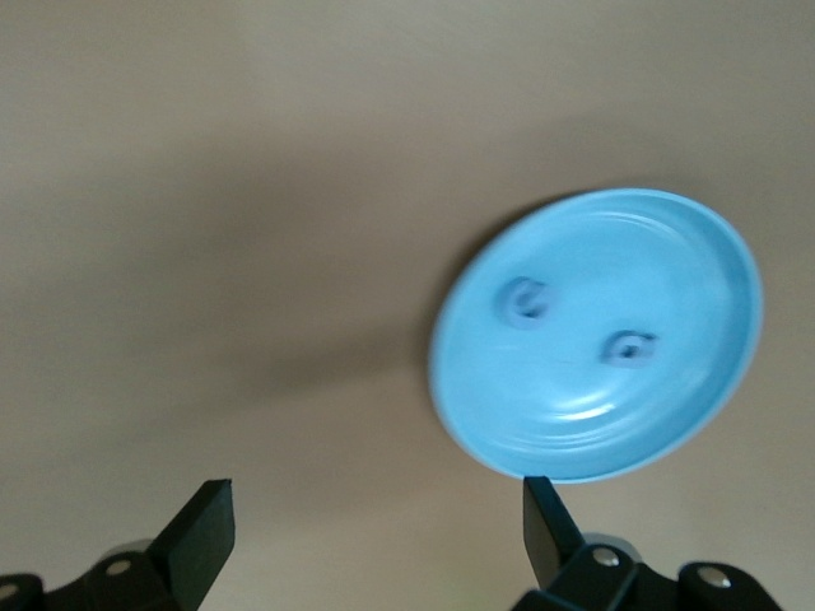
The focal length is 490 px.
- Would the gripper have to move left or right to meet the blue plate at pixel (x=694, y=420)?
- Right
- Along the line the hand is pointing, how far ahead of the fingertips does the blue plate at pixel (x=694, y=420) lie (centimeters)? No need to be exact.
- 15 centimeters
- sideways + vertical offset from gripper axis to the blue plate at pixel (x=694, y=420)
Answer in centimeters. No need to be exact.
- 20 centimeters right, 3 centimeters down
